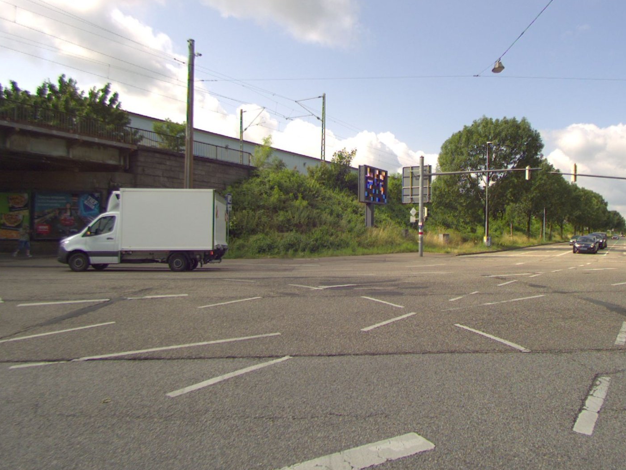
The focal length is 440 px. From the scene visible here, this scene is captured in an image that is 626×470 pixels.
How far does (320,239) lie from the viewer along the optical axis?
28368 millimetres

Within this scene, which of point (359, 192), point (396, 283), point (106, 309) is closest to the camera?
point (106, 309)

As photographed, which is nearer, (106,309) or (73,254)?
(106,309)

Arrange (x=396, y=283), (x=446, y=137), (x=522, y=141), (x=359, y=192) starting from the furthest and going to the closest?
1. (x=446, y=137)
2. (x=522, y=141)
3. (x=359, y=192)
4. (x=396, y=283)

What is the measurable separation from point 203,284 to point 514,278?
8390 mm

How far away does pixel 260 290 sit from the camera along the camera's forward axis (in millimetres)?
10227

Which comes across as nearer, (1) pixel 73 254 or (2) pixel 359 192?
(1) pixel 73 254

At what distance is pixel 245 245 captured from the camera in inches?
1041

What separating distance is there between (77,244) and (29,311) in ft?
33.7

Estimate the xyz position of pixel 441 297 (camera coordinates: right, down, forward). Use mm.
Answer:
(2580, 1198, 8744)

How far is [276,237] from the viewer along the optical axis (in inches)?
1113

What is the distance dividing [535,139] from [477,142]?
5443 mm

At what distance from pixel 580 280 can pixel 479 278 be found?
8.31 feet

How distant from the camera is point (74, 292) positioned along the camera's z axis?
10515 mm

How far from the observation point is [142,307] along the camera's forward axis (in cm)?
824

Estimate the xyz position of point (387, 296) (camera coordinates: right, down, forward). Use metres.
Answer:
(1.53, 1.20, 8.99)

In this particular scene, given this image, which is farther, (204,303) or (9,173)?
(9,173)

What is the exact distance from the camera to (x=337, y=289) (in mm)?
10273

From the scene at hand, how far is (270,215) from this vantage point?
29.6 m

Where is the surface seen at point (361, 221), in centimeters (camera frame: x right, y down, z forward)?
(395, -104, 3529)

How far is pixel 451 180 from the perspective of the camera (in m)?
41.7

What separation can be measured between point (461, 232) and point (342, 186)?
1725 cm

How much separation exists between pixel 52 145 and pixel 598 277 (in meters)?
26.1
